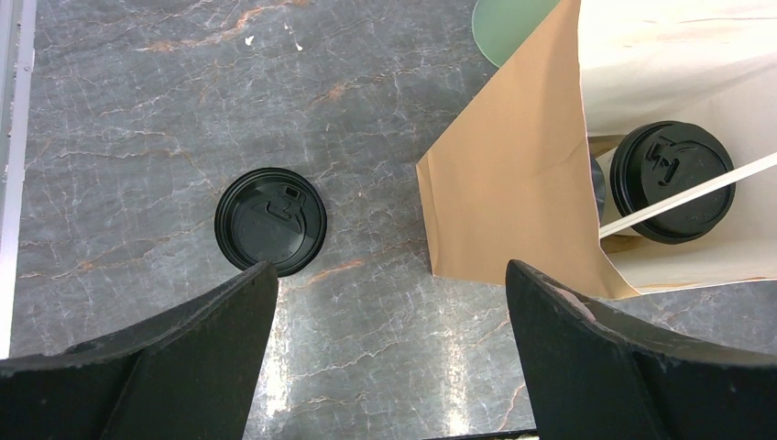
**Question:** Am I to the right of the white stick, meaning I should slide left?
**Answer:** No.

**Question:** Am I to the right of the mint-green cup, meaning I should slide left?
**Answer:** No.

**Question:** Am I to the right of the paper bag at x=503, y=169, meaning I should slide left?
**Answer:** No.

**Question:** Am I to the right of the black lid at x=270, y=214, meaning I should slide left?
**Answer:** Yes.

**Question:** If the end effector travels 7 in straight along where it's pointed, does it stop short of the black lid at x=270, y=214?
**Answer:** No.

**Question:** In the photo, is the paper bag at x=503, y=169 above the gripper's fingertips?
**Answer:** Yes.

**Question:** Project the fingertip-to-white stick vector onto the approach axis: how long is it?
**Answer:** 2.6 in forward.

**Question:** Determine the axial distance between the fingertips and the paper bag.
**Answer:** 2.7 in forward.

